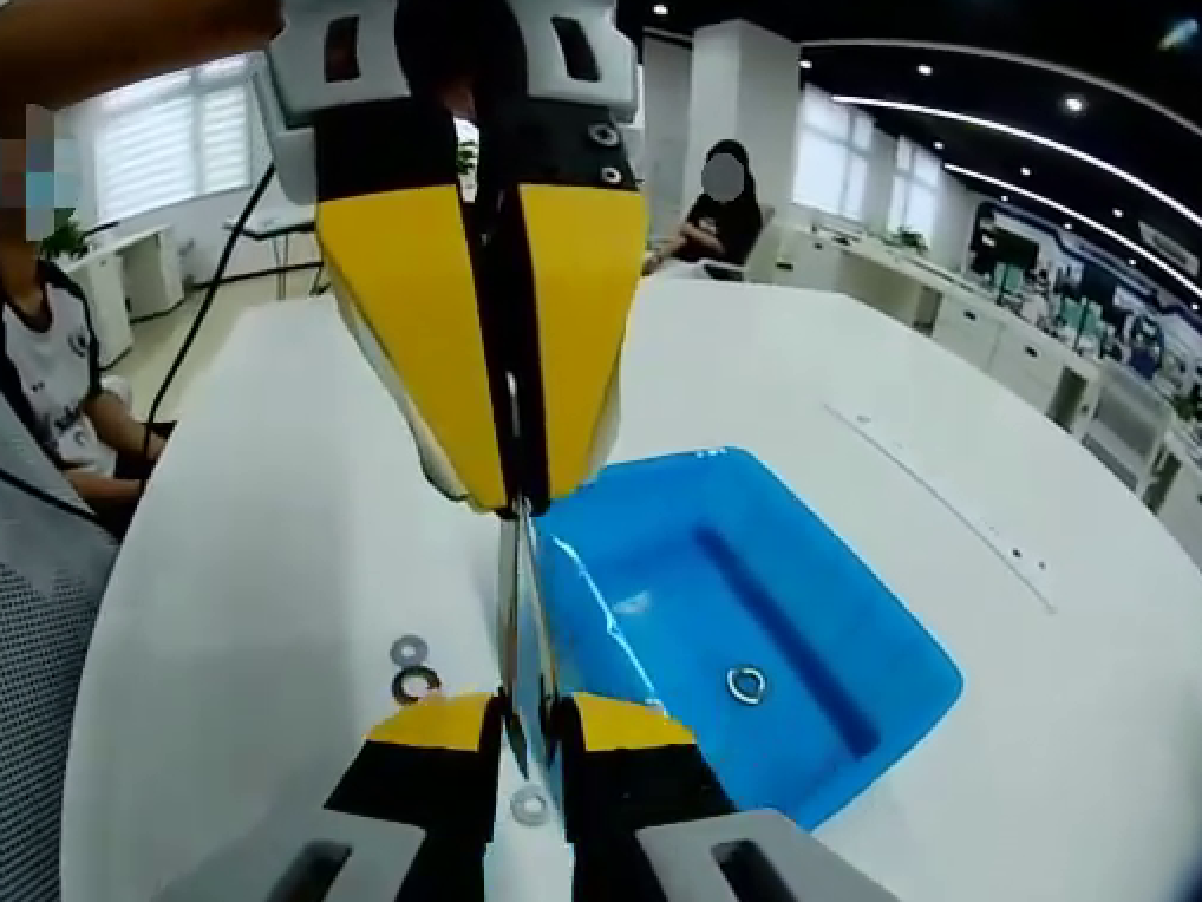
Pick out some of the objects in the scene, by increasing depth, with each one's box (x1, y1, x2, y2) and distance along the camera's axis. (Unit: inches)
- metal washer: [510, 784, 550, 826]; 5.7 in
- metal washer: [390, 633, 427, 668]; 7.7 in
- blue plastic tray: [536, 449, 963, 829]; 9.1 in
- white cabinet: [777, 234, 843, 290]; 102.8 in
- white cabinet: [116, 229, 184, 319]; 111.7 in

